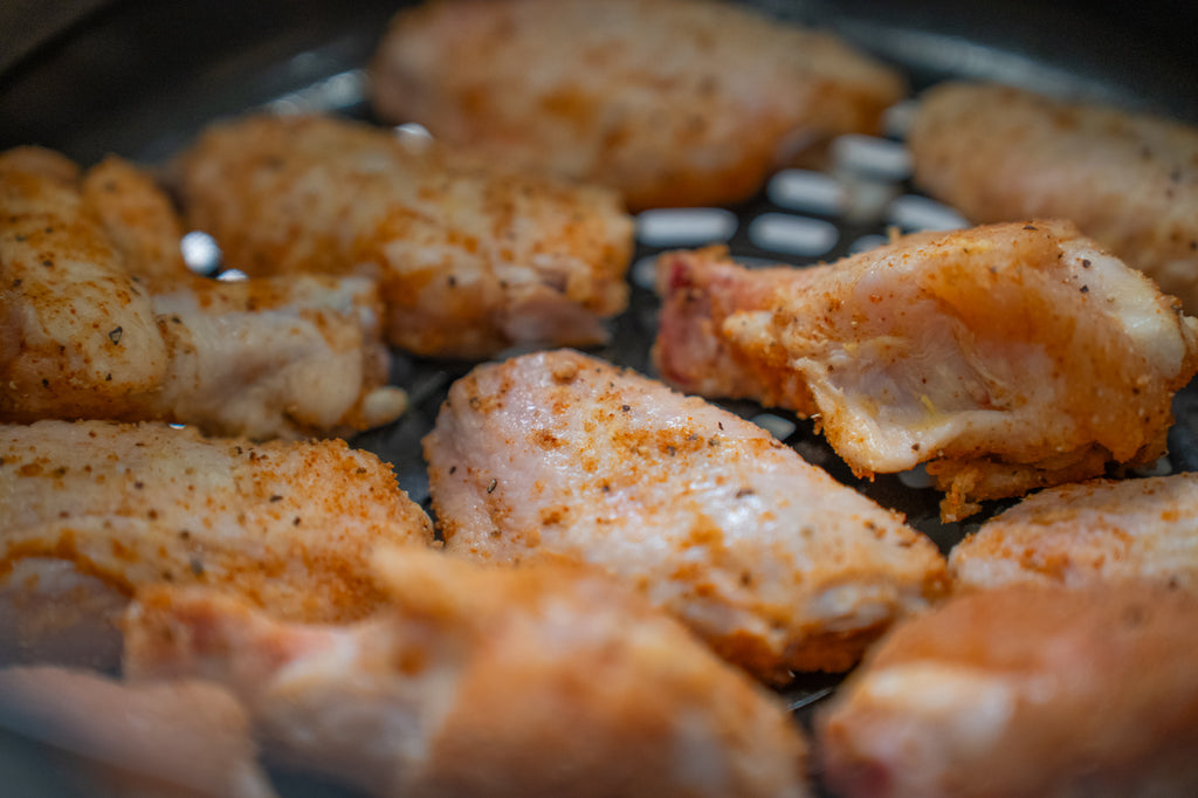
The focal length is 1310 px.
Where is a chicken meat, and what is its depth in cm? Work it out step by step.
Pixel: (672, 508)
Endpoints: (439, 418), (920, 609)
Apparent span = sqrt((920 - 439)^2 + (609 - 418)^2) = 518 px
Actual span: about 7.8 cm
Depth = focal length * actual span / apparent span = 1310 * 7.8 / 518 = 19.7 cm
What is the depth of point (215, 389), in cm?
22.2
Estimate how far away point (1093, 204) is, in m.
0.242
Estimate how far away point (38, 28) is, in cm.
26.0
